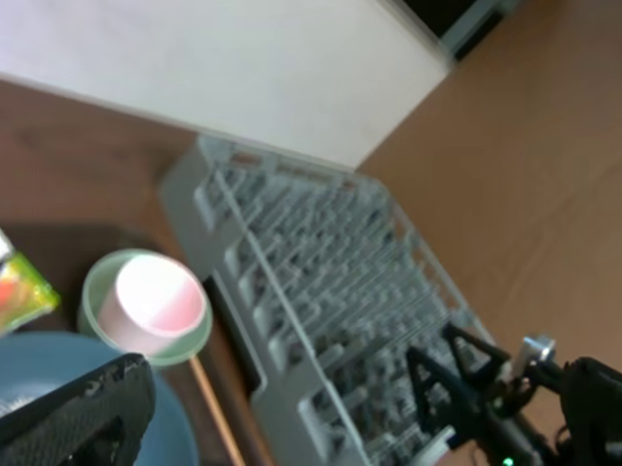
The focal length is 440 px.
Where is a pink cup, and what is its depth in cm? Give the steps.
Pixel: (154, 307)
Endpoints: (112, 286), (193, 327)
Size in pixels = sqrt((193 - 112)^2 + (327 - 286)^2) = 91 px
Physical size: about 7.2 cm
Depth = focal length * physical size / size in pixels = 440 * 7.2 / 91 = 34.8 cm
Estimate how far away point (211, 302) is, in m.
0.522
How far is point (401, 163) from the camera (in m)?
1.108
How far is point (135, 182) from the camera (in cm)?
56.2
